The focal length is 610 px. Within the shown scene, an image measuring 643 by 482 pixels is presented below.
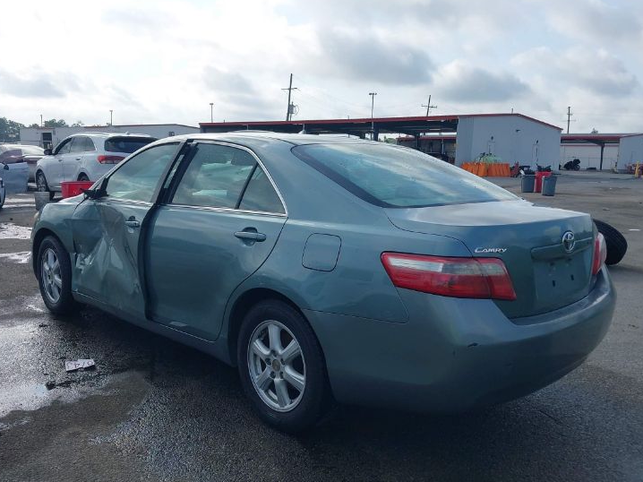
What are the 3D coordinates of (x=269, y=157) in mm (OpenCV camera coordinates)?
(-303, -485, 3554)

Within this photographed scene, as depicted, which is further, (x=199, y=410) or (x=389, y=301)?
(x=199, y=410)

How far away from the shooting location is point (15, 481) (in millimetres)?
2821

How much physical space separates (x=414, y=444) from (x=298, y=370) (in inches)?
28.5

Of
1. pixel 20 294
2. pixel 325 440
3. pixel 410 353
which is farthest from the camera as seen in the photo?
pixel 20 294

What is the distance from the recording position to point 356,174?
340 centimetres

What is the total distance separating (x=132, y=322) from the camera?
426 centimetres

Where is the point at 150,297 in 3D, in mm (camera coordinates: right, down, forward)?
(-1120, 374, 4043)

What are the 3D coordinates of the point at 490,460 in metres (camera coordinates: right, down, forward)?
(0.84, 1.10, 3.03)

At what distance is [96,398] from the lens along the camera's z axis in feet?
12.2

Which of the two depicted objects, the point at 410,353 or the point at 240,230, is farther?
the point at 240,230

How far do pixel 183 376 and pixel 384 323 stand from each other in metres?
1.89

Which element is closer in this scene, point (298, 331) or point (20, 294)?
point (298, 331)

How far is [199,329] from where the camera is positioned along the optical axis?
367 cm

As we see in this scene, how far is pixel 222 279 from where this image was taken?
3434 millimetres

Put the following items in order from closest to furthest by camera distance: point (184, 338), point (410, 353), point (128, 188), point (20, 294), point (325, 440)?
point (410, 353) < point (325, 440) < point (184, 338) < point (128, 188) < point (20, 294)

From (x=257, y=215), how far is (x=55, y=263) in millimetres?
2674

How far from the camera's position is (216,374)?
4.13 meters

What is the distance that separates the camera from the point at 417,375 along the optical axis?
105 inches

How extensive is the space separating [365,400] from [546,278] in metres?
1.04

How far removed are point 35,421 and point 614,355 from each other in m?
3.95

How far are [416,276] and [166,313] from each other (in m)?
1.92

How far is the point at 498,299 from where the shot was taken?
265 cm
